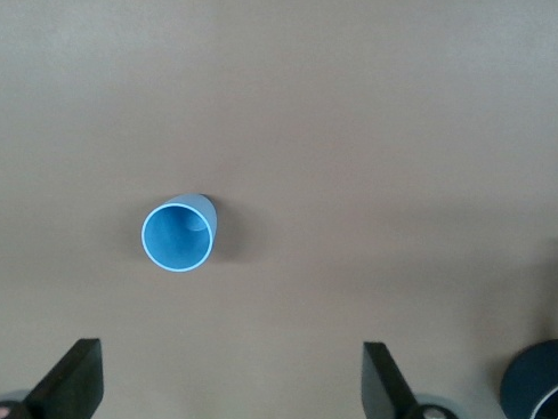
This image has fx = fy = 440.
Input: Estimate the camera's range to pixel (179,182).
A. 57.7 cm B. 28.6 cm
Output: A
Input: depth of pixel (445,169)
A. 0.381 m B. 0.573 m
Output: B
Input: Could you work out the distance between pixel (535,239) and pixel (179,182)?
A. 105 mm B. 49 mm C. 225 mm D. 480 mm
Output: D
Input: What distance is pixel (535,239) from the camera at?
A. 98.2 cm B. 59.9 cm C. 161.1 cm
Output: B
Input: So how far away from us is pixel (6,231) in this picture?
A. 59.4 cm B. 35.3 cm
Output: A
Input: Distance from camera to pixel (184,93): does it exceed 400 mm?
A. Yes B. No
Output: A
